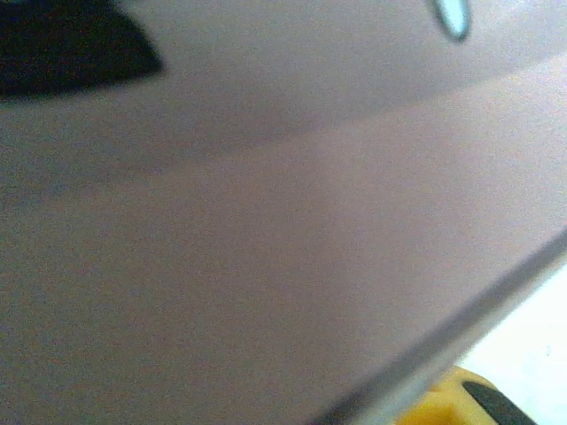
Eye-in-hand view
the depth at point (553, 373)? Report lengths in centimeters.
about 17.7 centimeters
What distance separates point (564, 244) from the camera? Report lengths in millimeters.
about 186 millimeters
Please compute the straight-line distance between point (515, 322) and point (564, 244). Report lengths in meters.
about 0.059 meters
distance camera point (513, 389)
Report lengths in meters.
about 0.160 meters
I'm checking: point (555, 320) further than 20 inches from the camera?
no
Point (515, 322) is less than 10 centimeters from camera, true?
no
